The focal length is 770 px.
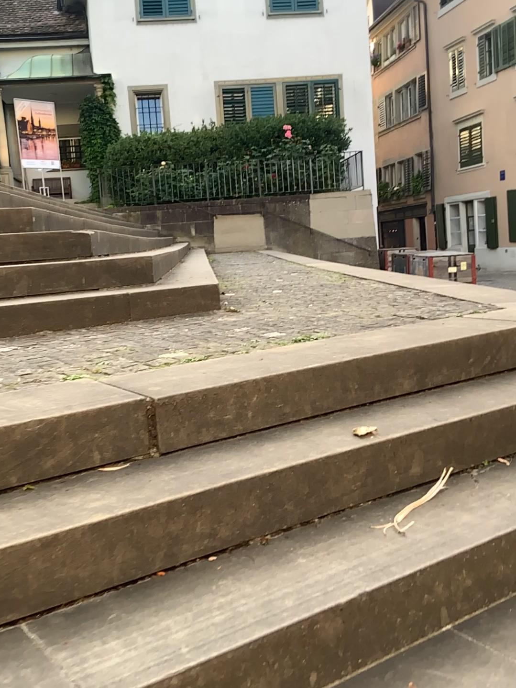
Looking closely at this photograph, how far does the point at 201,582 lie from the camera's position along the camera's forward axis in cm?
153

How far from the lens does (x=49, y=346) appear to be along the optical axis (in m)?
2.70

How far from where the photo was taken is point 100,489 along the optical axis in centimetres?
165

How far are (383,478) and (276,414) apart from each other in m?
0.34

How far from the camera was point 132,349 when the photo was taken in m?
2.55

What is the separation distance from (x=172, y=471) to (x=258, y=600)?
0.41 m

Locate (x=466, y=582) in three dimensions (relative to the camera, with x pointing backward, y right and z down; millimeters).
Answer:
(-1657, 436, 501)

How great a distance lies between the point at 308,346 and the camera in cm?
239

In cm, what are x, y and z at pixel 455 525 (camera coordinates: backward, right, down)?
(-175, 44, 40)

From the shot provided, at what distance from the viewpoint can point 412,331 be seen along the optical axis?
2.58 meters

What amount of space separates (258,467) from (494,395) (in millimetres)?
943

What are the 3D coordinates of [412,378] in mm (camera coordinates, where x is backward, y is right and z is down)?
(-2437, 484, 107)

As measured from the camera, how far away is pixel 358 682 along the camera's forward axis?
1439mm

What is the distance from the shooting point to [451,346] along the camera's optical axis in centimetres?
254

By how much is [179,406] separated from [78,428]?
268mm

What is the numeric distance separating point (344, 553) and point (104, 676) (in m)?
0.59

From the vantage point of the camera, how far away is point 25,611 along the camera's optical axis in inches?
56.3
